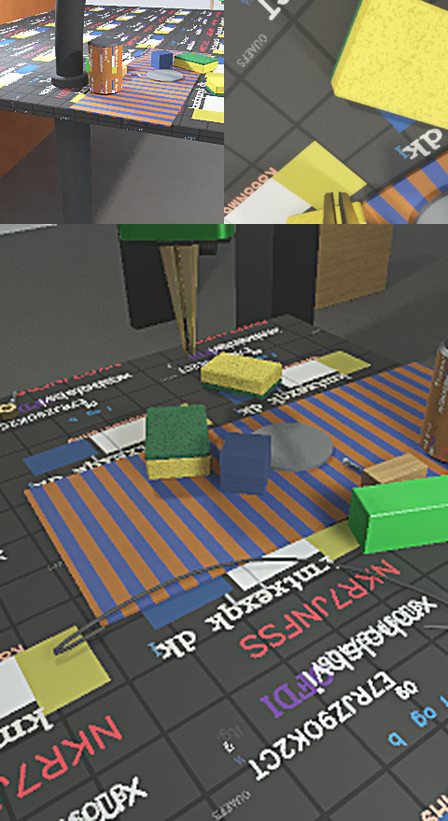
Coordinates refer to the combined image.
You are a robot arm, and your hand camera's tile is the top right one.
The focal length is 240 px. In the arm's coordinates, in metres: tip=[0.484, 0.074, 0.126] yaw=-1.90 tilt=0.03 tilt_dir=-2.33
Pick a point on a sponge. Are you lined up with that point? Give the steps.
Sponge: at (421, 63)
Where the gripper would land: (324, 131)
Offset right in the image ≈ 0.047 m
Offset up in the image ≈ 0.054 m
Image right, in the arm's axes = (cos(yaw), sin(yaw)) = (cos(-1.90), sin(-1.90)) = (-0.323, -0.946)
Image up, in the arm's axes = (-sin(yaw), cos(yaw)) = (0.946, -0.323)
Move = offset right · image right + offset up · image up = 0.047 · (-0.323, -0.946) + 0.054 · (0.946, -0.323) = (0.036, -0.062) m
Target = tip + move = (0.484, 0.074) + (0.036, -0.062) = (0.520, 0.012) m
Distance to move = √(0.036² + (-0.062)²) = 0.072 m
Lined up (within 0.02 m)? 0.072 ≥ 0.02, so no
